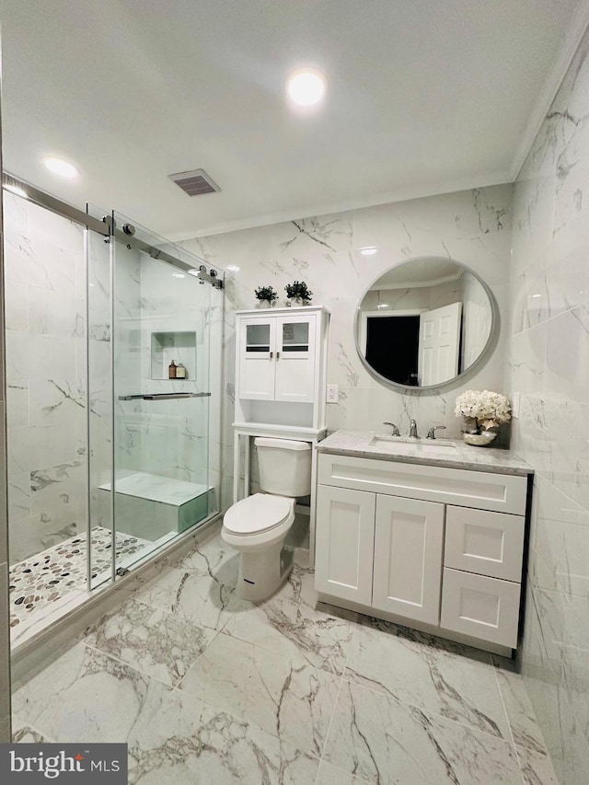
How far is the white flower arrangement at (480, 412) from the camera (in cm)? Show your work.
Opposite edges: (454, 410), (511, 410)
Physical span ≈ 30.6 cm
Apparent span = 511 - 454 = 57 px
Focal length ≈ 330 px
Depth = focal length × physical span / apparent span = 330 × 30.6 / 57 = 177.2 cm
